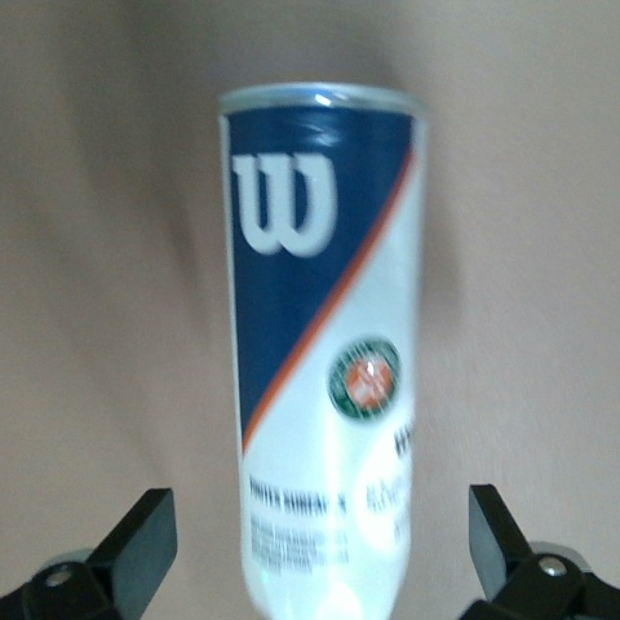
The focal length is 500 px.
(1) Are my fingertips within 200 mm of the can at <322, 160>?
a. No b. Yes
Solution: b. Yes
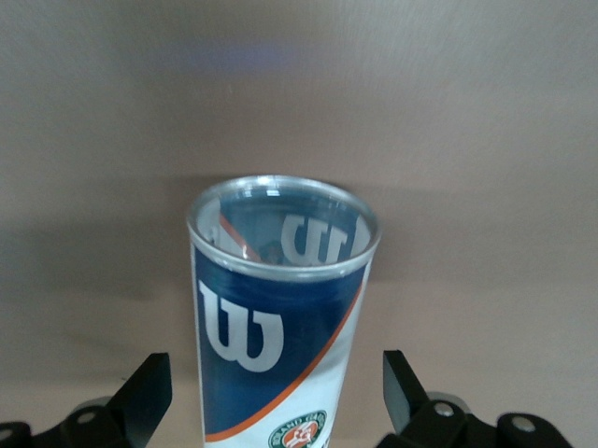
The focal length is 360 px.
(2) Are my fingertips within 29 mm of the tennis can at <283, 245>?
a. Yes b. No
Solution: b. No
